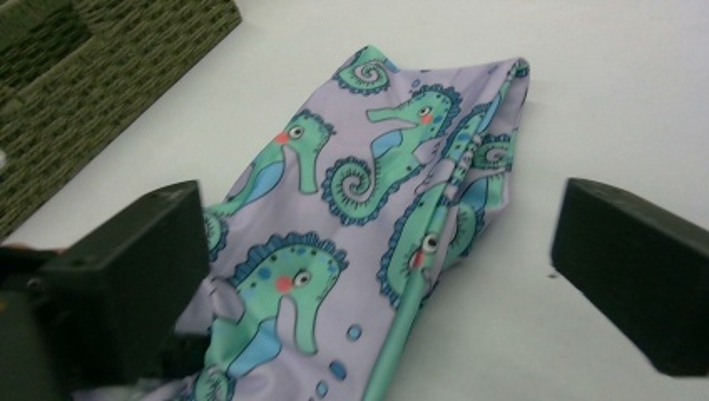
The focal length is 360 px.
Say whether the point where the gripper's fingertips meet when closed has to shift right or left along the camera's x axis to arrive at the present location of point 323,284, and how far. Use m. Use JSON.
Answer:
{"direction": "left", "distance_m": 0.023}

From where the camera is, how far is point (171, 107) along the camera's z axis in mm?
354

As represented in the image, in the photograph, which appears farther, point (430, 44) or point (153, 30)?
point (153, 30)

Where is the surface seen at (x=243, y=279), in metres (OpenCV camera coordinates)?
(-0.053, 0.038, 0.173)

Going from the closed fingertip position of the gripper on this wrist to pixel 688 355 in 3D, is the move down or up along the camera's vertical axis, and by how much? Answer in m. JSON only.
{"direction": "down", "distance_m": 0.020}

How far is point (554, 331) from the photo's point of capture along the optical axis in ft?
0.497

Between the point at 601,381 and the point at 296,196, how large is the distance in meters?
0.154

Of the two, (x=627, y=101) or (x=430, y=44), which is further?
(x=430, y=44)

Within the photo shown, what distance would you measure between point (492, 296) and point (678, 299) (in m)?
0.107

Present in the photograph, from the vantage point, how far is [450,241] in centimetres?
16.4

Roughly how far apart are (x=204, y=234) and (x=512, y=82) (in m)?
0.202

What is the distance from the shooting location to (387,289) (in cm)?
16.4

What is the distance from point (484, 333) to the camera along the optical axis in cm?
15.7

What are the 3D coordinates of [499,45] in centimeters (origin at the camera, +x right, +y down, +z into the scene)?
(11.0, -11.8, 27.5)

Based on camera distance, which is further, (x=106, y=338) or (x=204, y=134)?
(x=204, y=134)

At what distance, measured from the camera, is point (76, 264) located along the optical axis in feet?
0.195

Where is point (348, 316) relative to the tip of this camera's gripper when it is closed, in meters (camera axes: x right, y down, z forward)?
(-0.011, 0.045, 0.049)

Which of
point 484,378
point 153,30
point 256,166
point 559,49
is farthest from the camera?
point 153,30

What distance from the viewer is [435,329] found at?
6.47 inches

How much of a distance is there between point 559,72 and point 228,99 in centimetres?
27.0

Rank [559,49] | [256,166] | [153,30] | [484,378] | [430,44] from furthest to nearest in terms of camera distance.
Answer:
[153,30] > [430,44] > [559,49] > [256,166] > [484,378]

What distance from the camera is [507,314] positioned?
16.0 centimetres

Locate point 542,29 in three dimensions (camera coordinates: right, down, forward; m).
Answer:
(0.142, -0.129, 0.272)

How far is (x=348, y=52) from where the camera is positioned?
0.326 metres

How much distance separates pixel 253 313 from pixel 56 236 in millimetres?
229

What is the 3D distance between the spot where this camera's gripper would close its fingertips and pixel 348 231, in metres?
0.074

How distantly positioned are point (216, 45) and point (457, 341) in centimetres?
39.8
